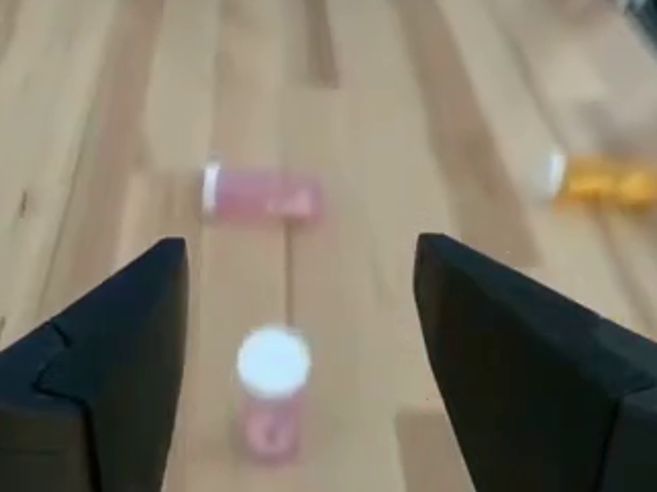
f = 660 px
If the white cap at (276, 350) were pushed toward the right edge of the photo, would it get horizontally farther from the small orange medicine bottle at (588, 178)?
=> No.
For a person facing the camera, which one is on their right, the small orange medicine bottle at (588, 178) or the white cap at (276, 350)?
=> The white cap.
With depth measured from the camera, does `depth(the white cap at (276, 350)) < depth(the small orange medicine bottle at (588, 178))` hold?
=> Yes.
